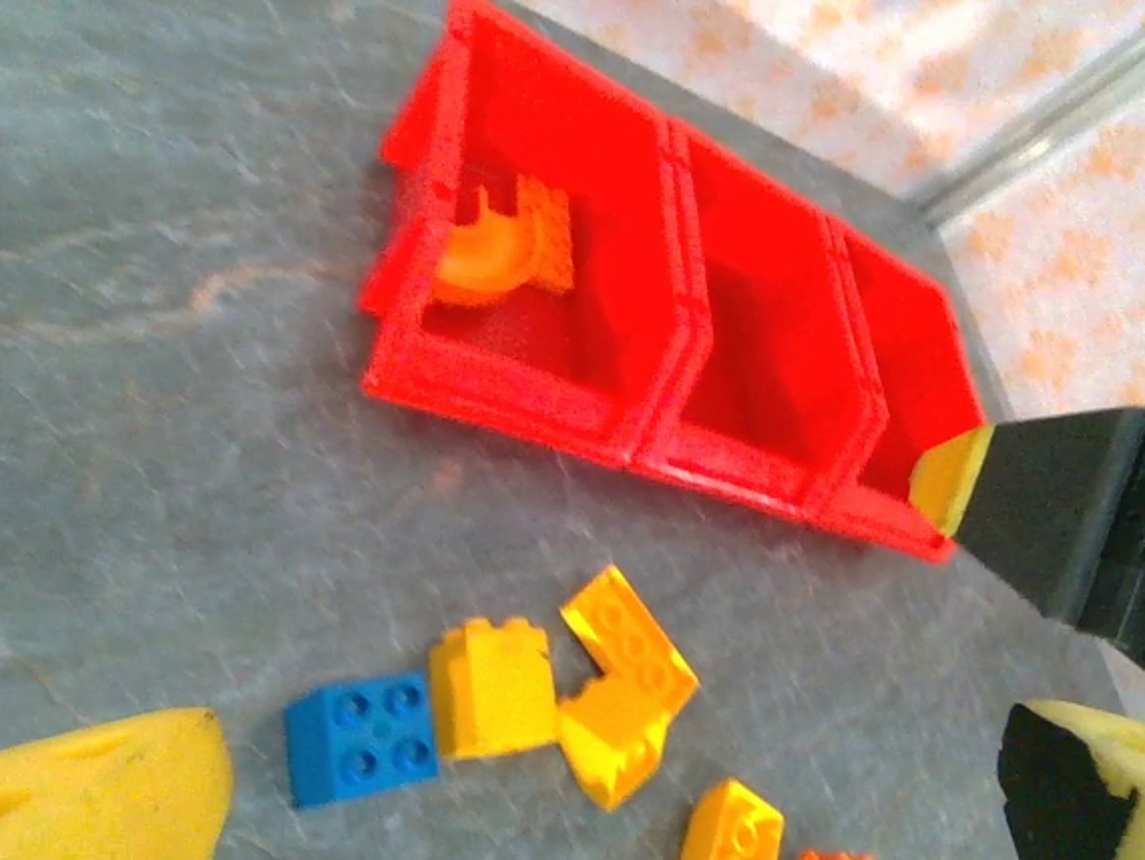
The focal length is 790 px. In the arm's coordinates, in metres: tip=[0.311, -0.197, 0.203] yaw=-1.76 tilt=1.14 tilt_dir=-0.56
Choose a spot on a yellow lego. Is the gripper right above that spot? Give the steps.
Yellow lego: at (491, 672)
Spot straight below the gripper: (202, 857)
Error right in the picture ≈ 0.070 m
Error up in the picture ≈ 0.058 m
Picture right, in the arm's axes = (cos(yaw), sin(yaw)) = (cos(-1.76), sin(-1.76)) = (-0.188, -0.982)
Picture up, in the arm's axes = (-sin(yaw), cos(yaw)) = (0.982, -0.188)
Move = error right × picture right + error up × picture up = 0.070 × (-0.188, -0.982) + 0.058 × (0.982, -0.188) = (0.044, -0.080) m
Target = tip + move = (0.311, -0.197) + (0.044, -0.080) = (0.355, -0.277) m
Length of the move = √(0.044² + (-0.080)²) = 0.091 m
Lined up (within 0.02 m)? 0.091 ≥ 0.02, so no
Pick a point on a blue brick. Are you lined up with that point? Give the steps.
Blue brick: at (360, 736)
Spot straight below the gripper: (202, 857)
Error right in the picture ≈ 0.026 m
Error up in the picture ≈ 0.030 m
Picture right, in the arm's axes = (cos(yaw), sin(yaw)) = (cos(-1.76), sin(-1.76)) = (-0.188, -0.982)
Picture up, in the arm's axes = (-sin(yaw), cos(yaw)) = (0.982, -0.188)
Move = error right × picture right + error up × picture up = 0.026 × (-0.188, -0.982) + 0.030 × (0.982, -0.188) = (0.025, -0.031) m
Target = tip + move = (0.311, -0.197) + (0.025, -0.031) = (0.336, -0.228) m
Length of the move = √(0.025² + (-0.031)²) = 0.040 m
Lined up (within 0.02 m)? 0.040 ≥ 0.02, so no
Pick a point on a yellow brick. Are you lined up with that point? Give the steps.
Yellow brick: at (605, 615)
Spot straight below the gripper: (202, 857)
Error right in the picture ≈ 0.131 m
Error up in the picture ≈ 0.096 m
Picture right, in the arm's axes = (cos(yaw), sin(yaw)) = (cos(-1.76), sin(-1.76)) = (-0.188, -0.982)
Picture up, in the arm's axes = (-sin(yaw), cos(yaw)) = (0.982, -0.188)
Move = error right × picture right + error up × picture up = 0.131 × (-0.188, -0.982) + 0.096 × (0.982, -0.188) = (0.070, -0.147) m
Target = tip + move = (0.311, -0.197) + (0.070, -0.147) = (0.381, -0.344) m
Length of the move = √(0.070² + (-0.147)²) = 0.163 m
Lined up (within 0.02 m)? 0.163 ≥ 0.02, so no
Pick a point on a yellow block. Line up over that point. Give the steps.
Yellow block: at (611, 726)
Spot straight below the gripper: (202, 857)
Error right in the picture ≈ 0.125 m
Error up in the picture ≈ 0.048 m
Picture right, in the arm's axes = (cos(yaw), sin(yaw)) = (cos(-1.76), sin(-1.76)) = (-0.188, -0.982)
Picture up, in the arm's axes = (-sin(yaw), cos(yaw)) = (0.982, -0.188)
Move = error right × picture right + error up × picture up = 0.125 × (-0.188, -0.982) + 0.048 × (0.982, -0.188) = (0.024, -0.132) m
Target = tip + move = (0.311, -0.197) + (0.024, -0.132) = (0.335, -0.329) m
Length of the move = √(0.024² + (-0.132)²) = 0.134 m
Lined up before moving (within 0.02 m)? 0.134 ≥ 0.02, so no
